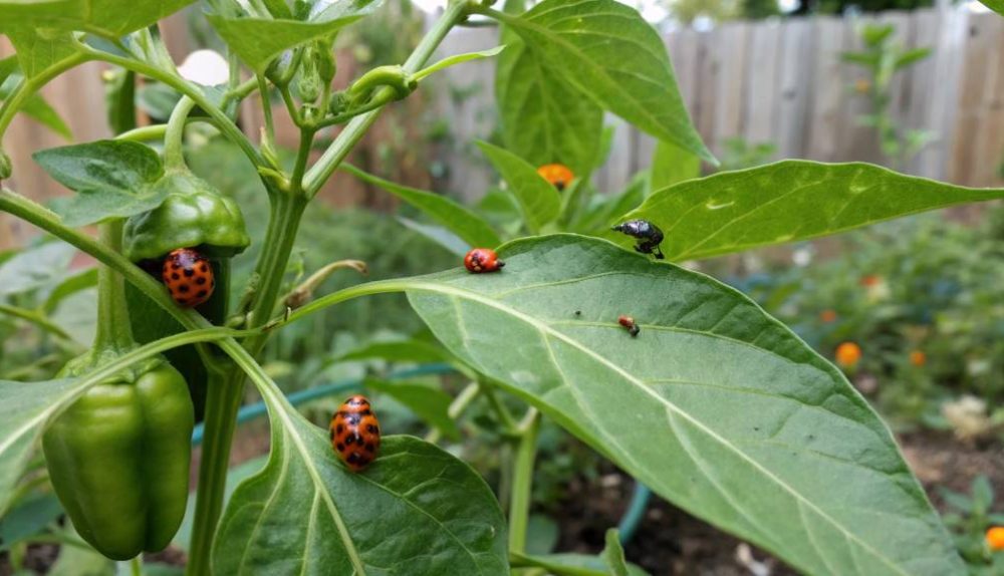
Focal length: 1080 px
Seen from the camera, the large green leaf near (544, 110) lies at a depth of 30.5 centimetres.
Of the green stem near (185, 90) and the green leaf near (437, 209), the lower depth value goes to the green stem.
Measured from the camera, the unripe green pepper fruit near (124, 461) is 20.6 centimetres away.
